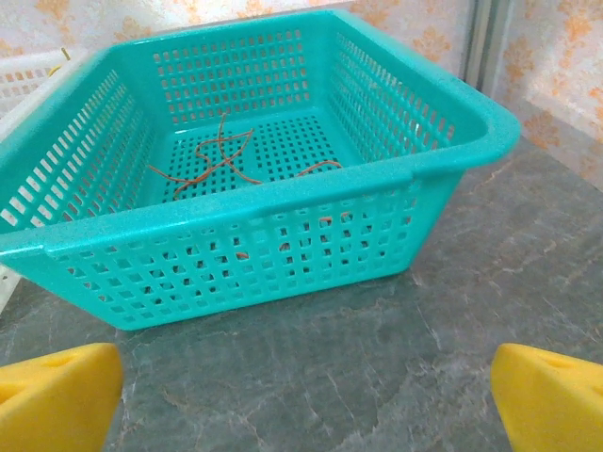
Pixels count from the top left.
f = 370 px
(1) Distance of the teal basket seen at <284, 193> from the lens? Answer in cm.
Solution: Somewhere near 14.2 cm.
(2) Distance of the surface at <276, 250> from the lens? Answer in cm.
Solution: Somewhere near 18.2 cm.
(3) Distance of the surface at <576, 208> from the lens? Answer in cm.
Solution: Somewhere near 27.0 cm.
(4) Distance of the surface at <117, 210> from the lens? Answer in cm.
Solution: Somewhere near 28.0 cm.
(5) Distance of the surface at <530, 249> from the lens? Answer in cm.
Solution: Somewhere near 24.5 cm.
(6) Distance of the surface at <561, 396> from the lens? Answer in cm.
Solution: Somewhere near 7.0 cm.
